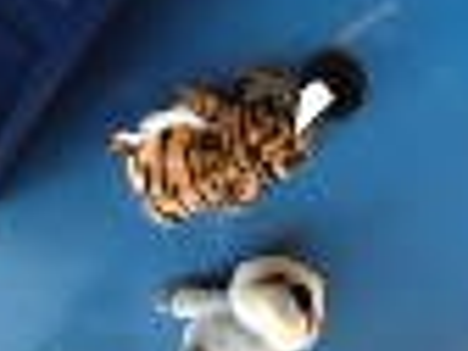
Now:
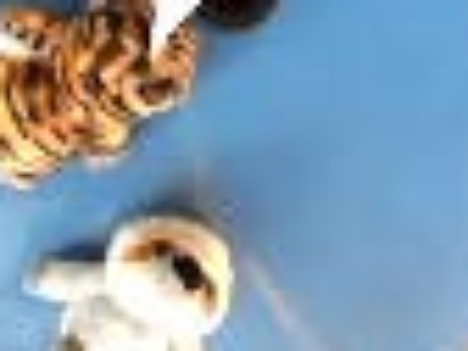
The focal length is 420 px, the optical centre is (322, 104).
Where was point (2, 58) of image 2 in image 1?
[186, 127]
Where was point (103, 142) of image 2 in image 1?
[242, 195]
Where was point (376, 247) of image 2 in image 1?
[428, 297]
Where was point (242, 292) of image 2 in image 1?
[330, 321]
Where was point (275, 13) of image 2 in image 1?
[366, 106]
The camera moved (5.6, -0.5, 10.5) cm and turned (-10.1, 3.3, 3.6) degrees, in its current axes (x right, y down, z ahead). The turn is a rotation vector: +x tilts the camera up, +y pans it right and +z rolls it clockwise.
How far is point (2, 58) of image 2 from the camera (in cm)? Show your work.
In image 1: (186, 127)
Lens distortion: too large to triangulate
Depth: about 19.4 cm
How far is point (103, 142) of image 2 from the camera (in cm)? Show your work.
In image 1: (242, 195)
Lens distortion: too large to triangulate
Depth: about 25.2 cm
